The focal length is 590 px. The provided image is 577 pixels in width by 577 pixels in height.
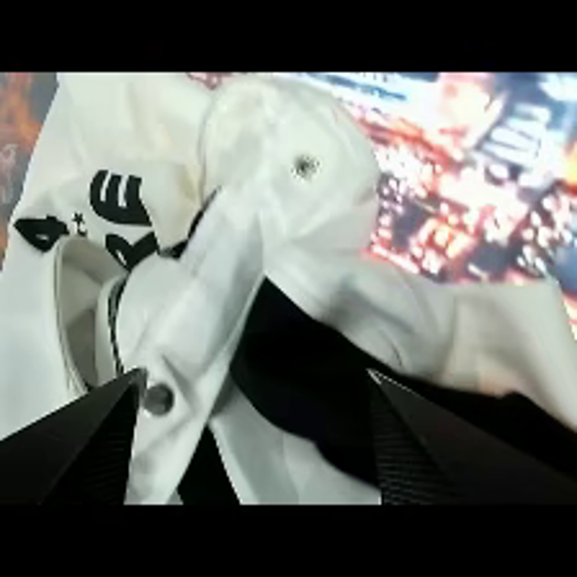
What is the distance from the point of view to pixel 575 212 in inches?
8.10

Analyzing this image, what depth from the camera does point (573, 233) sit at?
0.681 feet
